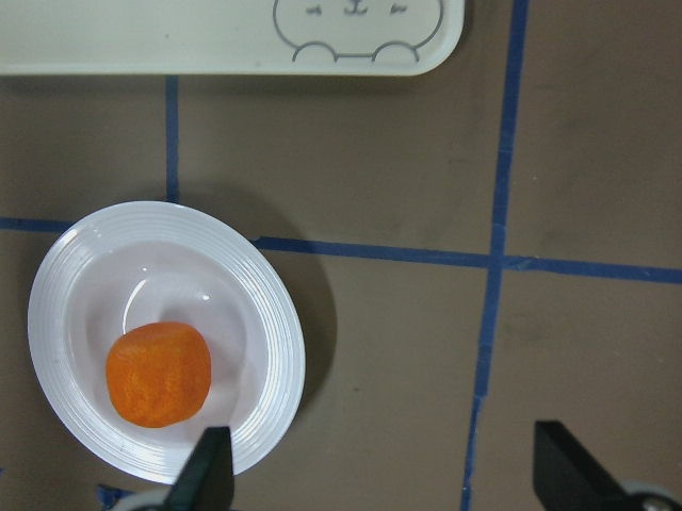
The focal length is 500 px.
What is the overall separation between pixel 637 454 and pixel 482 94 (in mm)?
282

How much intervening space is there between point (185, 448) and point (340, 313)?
168mm

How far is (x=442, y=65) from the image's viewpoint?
0.334m

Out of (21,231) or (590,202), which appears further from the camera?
(21,231)

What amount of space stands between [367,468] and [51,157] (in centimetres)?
35.7

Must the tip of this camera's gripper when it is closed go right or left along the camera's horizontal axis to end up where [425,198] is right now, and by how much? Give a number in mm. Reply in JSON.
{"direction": "right", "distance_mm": 47}

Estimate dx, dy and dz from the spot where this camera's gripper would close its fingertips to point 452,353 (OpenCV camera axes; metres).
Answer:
(0.070, 0.016, 0.210)

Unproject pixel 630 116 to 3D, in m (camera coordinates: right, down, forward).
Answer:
(0.186, -0.090, 0.321)

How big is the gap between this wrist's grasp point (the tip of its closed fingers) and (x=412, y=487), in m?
0.270

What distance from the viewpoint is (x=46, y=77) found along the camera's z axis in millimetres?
385

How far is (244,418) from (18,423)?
0.771ft

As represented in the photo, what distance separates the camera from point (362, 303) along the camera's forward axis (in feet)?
1.230

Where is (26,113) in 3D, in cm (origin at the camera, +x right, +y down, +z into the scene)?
(-25.4, -11.4, 39.4)

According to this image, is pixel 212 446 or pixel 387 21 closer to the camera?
pixel 212 446

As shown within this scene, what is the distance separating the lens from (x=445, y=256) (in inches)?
14.08

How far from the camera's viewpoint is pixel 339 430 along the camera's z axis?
397 millimetres

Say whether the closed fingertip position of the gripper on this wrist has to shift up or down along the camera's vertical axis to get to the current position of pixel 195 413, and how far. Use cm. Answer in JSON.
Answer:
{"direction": "down", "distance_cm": 6.0}

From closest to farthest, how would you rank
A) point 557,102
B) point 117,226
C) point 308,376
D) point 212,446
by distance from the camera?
point 212,446, point 557,102, point 117,226, point 308,376

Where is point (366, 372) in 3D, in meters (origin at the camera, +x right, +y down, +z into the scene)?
(0.018, 0.090, 0.384)

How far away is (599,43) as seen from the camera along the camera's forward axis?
0.316 meters

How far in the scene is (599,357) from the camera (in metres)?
0.352

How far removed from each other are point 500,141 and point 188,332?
10.30 inches

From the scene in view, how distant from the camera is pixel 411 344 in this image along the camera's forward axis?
0.374 metres

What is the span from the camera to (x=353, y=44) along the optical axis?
0.339 m

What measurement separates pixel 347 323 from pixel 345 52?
0.195 meters

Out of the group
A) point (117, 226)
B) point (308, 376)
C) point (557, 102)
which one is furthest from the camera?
point (308, 376)
